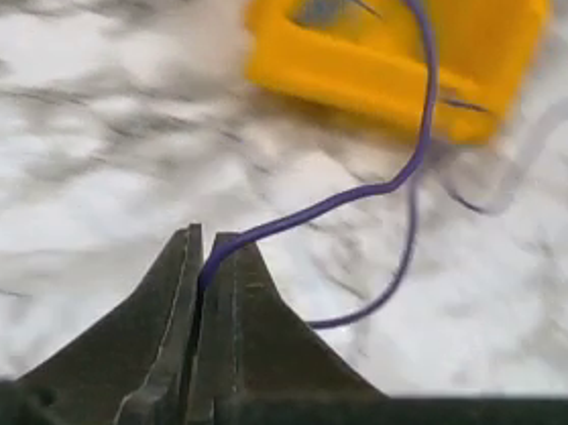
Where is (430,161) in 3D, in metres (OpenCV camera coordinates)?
(0.071, -0.025, 0.388)

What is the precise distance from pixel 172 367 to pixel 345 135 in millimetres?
298

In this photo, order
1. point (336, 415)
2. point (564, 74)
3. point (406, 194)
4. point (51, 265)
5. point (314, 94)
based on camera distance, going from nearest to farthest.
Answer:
point (336, 415)
point (51, 265)
point (314, 94)
point (406, 194)
point (564, 74)

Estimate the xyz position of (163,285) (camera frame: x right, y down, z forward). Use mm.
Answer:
(-17, 10, 114)

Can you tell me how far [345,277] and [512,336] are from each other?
80 millimetres

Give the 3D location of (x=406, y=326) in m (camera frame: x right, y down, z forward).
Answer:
(0.051, 0.047, 0.339)

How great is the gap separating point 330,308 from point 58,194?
0.12m

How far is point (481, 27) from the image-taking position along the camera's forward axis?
1.273 ft

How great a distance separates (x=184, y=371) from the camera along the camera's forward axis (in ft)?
0.29

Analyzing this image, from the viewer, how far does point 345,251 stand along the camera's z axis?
0.35 m

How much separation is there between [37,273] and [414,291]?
15.7 centimetres

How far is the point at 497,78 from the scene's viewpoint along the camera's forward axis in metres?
0.36

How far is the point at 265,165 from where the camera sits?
0.35 meters

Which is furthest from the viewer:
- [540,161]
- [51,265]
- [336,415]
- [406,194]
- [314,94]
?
[540,161]

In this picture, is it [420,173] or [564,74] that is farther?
[564,74]

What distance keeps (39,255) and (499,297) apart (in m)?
0.20

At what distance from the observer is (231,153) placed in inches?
13.77

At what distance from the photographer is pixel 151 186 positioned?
328mm

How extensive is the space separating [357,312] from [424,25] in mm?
172

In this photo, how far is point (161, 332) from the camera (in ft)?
0.32

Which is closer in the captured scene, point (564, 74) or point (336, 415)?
point (336, 415)

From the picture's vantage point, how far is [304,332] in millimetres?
98

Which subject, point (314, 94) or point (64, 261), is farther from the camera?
point (314, 94)
